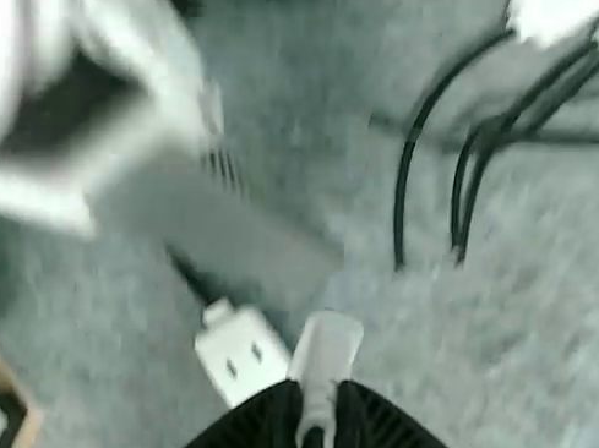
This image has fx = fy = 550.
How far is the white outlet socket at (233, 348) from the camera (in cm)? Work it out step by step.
Actual span ≈ 3.2 cm
Edge pixels: (202, 366), (273, 327)
Apparent span = √((273 − 202)² + (366 − 327)²) = 81 px
Depth = focal length × actual span / apparent span = 550 × 3.2 / 81 = 21.7 cm
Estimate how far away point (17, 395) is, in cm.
22.8
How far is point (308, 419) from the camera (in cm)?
11.8
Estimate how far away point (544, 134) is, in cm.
25.7
